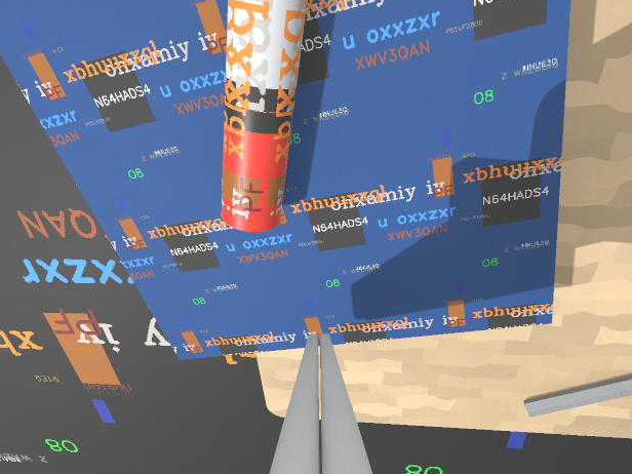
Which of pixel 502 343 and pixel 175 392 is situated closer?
pixel 502 343

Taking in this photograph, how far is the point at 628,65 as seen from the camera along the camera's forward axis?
11.3cm

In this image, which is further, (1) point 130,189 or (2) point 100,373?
(2) point 100,373

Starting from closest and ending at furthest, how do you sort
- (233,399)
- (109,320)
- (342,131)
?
(342,131), (109,320), (233,399)

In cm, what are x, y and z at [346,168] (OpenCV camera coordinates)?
(0.9, -2.1, 12.1)

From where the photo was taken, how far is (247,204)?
11.1cm

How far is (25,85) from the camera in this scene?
0.394 ft

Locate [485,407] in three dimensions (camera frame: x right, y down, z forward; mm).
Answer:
(85, 85, 193)

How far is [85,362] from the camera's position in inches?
8.39

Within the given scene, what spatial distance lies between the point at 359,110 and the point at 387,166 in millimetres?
19

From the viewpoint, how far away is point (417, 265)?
13.6 centimetres

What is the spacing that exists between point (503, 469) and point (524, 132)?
19.9 centimetres

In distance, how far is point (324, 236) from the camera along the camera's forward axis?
0.441ft

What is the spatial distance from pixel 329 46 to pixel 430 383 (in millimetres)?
157

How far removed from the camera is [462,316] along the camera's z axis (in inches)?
5.70

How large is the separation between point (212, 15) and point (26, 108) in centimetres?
8.7

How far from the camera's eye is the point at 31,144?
150mm
